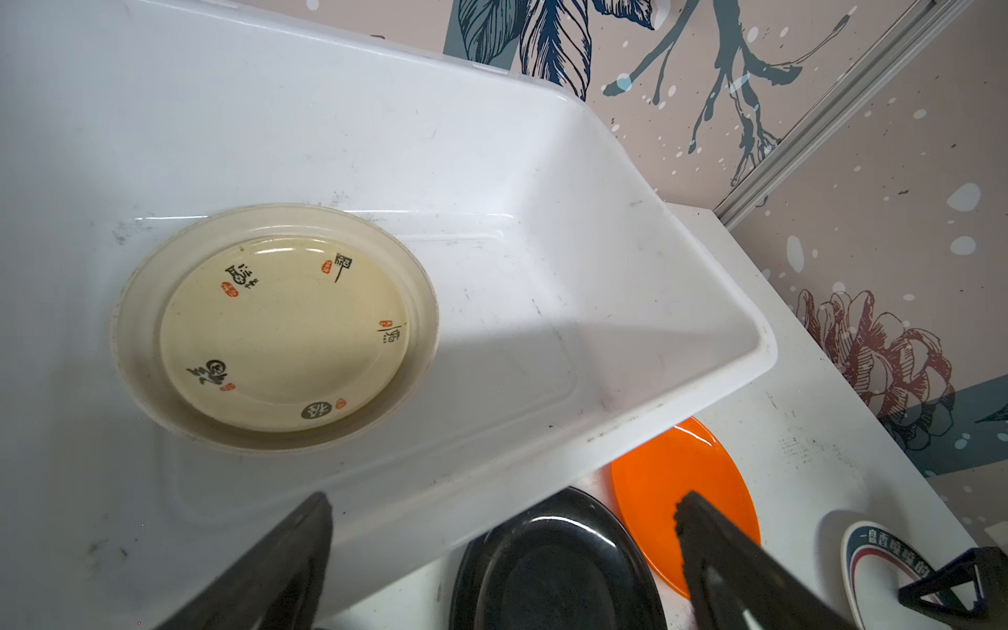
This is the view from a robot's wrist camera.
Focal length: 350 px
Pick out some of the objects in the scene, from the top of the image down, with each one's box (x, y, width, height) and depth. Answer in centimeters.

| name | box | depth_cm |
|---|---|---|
| white plastic bin | [0, 0, 776, 627] | 38.5 |
| white patterned plate | [112, 204, 326, 248] | 25.7 |
| cream plate | [160, 237, 249, 195] | 25.7 |
| orange plate | [611, 417, 150, 181] | 31.2 |
| black plate | [449, 488, 216, 142] | 24.9 |

